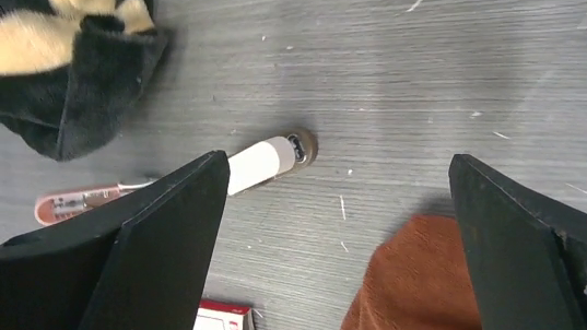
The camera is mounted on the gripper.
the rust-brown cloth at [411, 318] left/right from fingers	right 3.7 centimeters
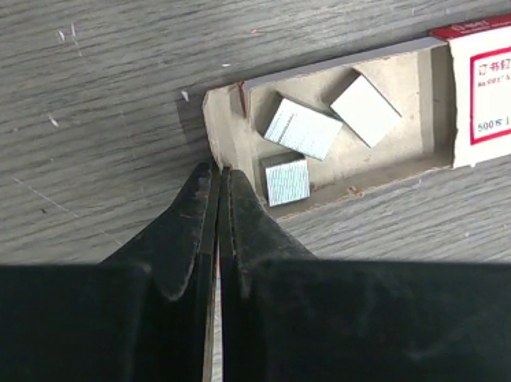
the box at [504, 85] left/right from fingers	right 8.1 centimeters
